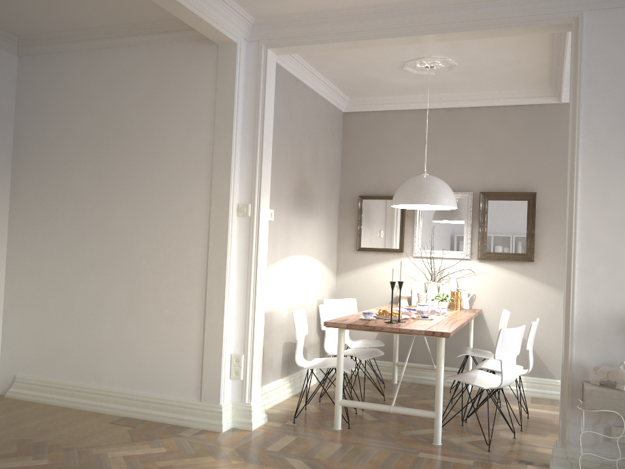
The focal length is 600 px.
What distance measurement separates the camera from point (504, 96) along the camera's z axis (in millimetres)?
5594

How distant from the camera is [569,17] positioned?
347 cm

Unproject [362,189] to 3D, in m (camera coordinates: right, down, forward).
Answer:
(0.51, -0.46, 6.11)

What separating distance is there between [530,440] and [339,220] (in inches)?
113

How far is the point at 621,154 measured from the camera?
3351 mm

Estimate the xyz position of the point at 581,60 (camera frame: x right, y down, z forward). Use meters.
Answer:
(1.54, -0.99, 3.44)

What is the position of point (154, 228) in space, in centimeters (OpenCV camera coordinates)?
(-112, -4, 430)

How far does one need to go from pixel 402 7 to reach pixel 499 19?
1.96 ft

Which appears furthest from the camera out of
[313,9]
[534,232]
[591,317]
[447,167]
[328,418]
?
[447,167]

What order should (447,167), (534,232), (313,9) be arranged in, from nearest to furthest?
(313,9) < (534,232) < (447,167)

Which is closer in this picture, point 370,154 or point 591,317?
point 591,317

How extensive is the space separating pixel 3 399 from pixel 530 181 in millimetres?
4777

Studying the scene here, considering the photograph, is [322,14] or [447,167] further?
[447,167]

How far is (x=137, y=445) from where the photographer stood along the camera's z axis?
3668 mm

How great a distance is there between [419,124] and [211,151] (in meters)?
2.54

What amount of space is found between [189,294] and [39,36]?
2.34m

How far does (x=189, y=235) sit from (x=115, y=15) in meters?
1.60

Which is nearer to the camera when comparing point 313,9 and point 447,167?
point 313,9

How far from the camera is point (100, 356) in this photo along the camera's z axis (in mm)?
4423

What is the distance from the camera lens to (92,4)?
13.1 feet

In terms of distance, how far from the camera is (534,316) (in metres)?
5.47

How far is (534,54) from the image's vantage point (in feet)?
14.9

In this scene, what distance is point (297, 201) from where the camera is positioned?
5.17 metres
